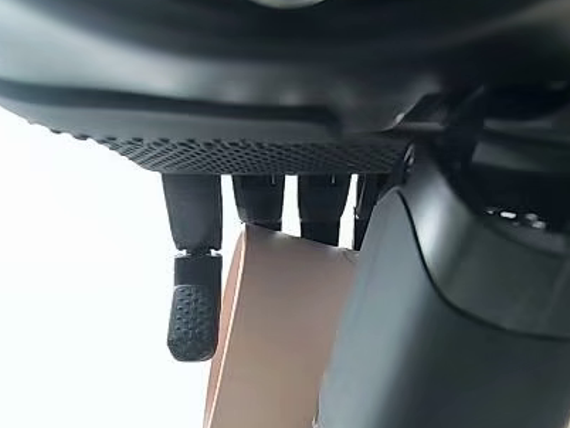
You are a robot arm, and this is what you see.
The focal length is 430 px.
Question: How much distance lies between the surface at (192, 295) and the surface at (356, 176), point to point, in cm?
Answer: 7.6 cm

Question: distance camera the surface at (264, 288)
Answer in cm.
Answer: 17.0 cm

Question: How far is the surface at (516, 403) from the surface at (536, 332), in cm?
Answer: 1.2 cm

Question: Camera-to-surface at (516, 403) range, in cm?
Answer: 6.1 cm

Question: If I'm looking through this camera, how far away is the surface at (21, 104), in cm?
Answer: 6.3 cm

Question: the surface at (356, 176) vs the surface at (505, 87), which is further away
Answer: The surface at (356, 176)

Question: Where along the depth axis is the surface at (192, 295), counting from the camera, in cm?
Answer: 15.1 cm

